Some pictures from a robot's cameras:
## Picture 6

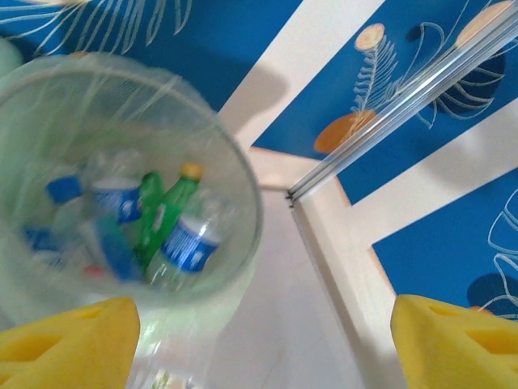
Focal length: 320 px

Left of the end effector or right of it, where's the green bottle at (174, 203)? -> left
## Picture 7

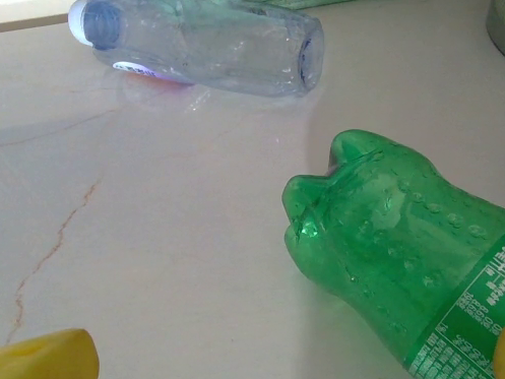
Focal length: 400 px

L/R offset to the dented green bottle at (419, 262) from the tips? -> right: 36 millimeters
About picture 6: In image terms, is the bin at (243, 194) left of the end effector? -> yes
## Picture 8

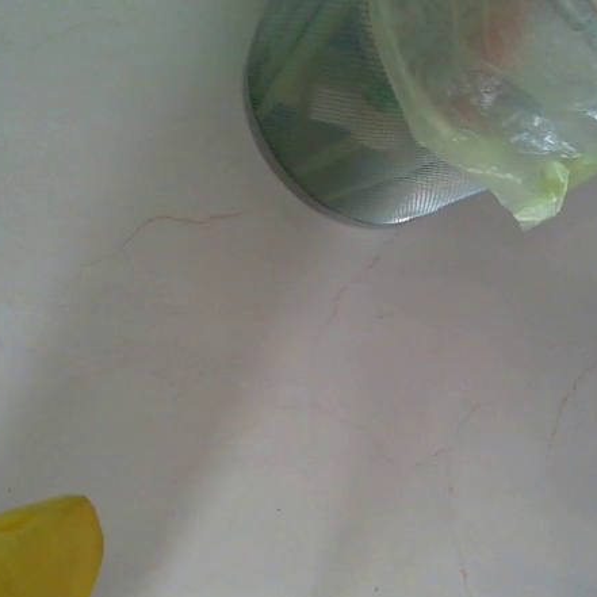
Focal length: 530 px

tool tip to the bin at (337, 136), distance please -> 292 millimeters
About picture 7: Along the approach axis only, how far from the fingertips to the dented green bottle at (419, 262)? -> 26 millimeters
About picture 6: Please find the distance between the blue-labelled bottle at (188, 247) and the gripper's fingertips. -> 260 millimeters
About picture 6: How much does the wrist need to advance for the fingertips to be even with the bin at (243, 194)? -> 277 millimeters
